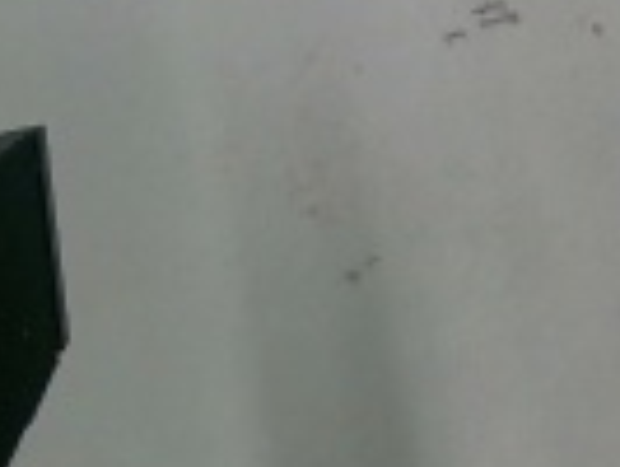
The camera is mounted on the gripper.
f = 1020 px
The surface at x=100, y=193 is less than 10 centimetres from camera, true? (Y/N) N
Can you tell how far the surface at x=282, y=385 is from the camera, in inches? 7.8 inches
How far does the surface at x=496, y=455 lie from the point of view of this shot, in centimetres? 19.4 centimetres
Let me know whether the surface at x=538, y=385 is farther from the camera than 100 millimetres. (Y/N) Y
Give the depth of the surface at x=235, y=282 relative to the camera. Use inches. 7.9 inches
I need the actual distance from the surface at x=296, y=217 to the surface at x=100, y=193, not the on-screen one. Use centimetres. 3.9 centimetres
